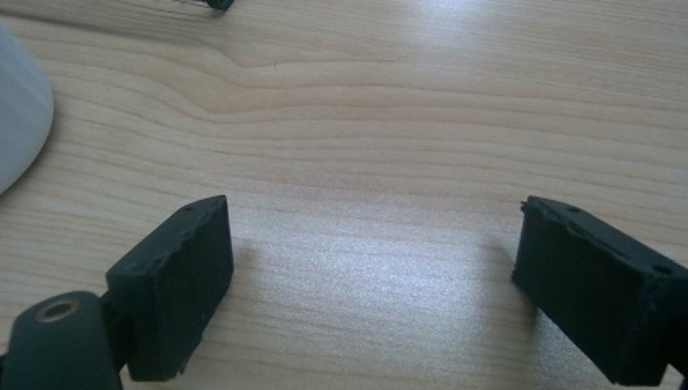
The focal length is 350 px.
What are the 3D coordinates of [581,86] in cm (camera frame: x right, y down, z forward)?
(9.3, -4.2, 13.7)

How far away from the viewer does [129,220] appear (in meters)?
0.11

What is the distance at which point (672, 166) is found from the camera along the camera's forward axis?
0.393 ft

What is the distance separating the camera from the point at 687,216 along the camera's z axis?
0.11 m

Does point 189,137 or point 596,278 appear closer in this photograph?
point 596,278

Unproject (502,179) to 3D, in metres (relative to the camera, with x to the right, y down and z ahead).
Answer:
(0.053, -0.005, 0.118)

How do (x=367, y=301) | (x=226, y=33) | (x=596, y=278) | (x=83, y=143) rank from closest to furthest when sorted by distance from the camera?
(x=596, y=278), (x=367, y=301), (x=83, y=143), (x=226, y=33)

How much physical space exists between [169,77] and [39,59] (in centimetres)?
5.7

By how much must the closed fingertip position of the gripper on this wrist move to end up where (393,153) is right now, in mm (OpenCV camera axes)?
(9, -21, 10)

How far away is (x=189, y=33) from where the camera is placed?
15.3cm

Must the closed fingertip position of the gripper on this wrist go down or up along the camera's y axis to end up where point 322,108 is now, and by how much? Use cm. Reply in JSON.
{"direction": "up", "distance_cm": 3.9}

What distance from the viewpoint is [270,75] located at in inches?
5.52

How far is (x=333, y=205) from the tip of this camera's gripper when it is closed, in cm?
1.2

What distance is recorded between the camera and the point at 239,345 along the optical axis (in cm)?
9.3

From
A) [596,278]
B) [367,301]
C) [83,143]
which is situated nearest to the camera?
[596,278]

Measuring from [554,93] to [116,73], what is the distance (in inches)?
6.83

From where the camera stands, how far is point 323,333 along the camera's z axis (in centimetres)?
9.5

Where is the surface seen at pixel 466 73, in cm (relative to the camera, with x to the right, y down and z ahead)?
(4.9, -4.8, 14.0)

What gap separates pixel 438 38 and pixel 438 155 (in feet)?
0.20

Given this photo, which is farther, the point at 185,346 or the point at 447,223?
the point at 447,223

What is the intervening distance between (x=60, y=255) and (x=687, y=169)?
20.4 cm

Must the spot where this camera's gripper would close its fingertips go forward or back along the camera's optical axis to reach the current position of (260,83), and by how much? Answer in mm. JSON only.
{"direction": "forward", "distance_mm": 26}

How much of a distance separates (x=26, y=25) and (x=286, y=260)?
0.16 meters

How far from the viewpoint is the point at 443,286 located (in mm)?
101

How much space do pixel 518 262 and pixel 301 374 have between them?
0.210ft

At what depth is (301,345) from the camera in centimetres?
9.3
